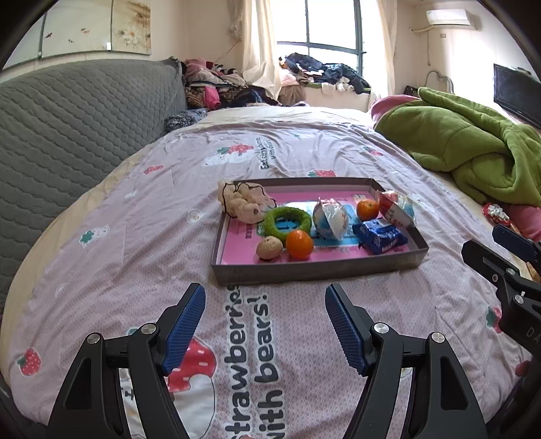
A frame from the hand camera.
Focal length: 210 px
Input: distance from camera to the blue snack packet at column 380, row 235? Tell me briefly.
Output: The blue snack packet at column 380, row 235 lies at roughly 10.3 inches from the camera.
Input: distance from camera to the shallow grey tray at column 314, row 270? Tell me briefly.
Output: The shallow grey tray at column 314, row 270 lies at roughly 9.5 inches from the camera.
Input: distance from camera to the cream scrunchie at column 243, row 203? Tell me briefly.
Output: The cream scrunchie at column 243, row 203 lies at roughly 12.5 inches from the camera.
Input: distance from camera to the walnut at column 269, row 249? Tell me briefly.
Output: The walnut at column 269, row 249 lies at roughly 10.5 inches from the camera.
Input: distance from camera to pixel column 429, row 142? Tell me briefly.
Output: Pixel column 429, row 142 lies at roughly 21.0 inches from the camera.
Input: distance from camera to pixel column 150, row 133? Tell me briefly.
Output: Pixel column 150, row 133 lies at roughly 37.2 inches from the camera.
